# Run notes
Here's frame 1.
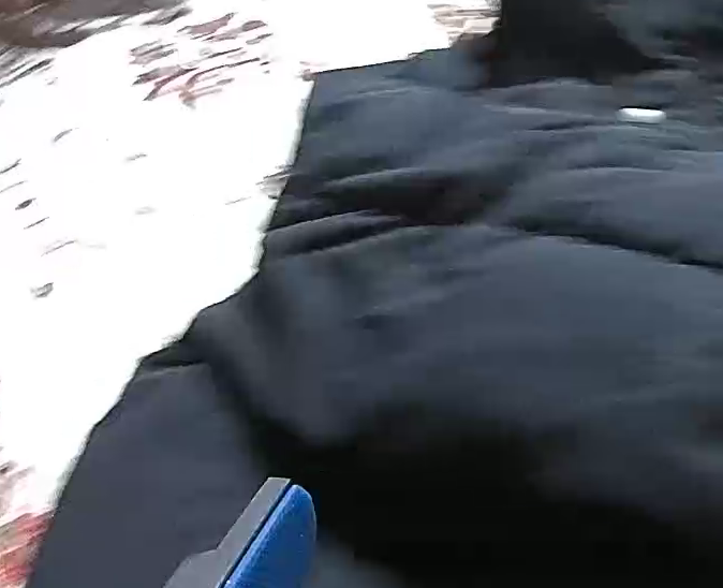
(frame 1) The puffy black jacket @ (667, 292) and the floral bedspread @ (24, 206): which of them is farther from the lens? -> The floral bedspread.
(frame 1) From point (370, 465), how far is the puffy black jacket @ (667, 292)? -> 0.125 metres.
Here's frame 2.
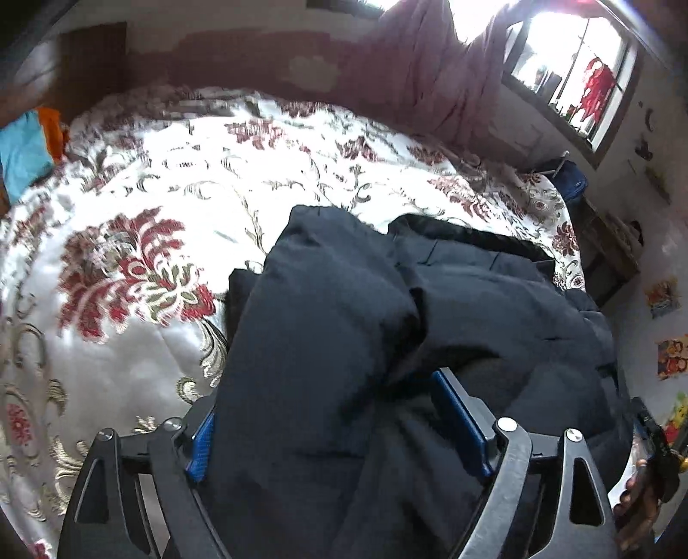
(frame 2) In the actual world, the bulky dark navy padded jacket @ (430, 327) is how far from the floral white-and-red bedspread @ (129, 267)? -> 0.236 metres.
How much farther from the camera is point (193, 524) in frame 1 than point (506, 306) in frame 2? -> 0.082 metres.
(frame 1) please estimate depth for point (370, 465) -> 0.245 metres.
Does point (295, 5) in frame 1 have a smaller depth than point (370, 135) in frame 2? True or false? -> True.
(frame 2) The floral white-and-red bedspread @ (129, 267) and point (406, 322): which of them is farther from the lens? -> The floral white-and-red bedspread @ (129, 267).
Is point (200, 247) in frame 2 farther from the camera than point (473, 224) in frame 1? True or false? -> False.
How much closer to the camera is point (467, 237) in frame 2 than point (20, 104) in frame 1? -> 0.243 metres.
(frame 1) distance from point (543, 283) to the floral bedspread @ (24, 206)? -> 0.352 metres.
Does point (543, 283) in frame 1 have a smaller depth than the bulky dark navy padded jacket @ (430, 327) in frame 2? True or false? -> False.
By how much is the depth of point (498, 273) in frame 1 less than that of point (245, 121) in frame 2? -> 0.191 metres.
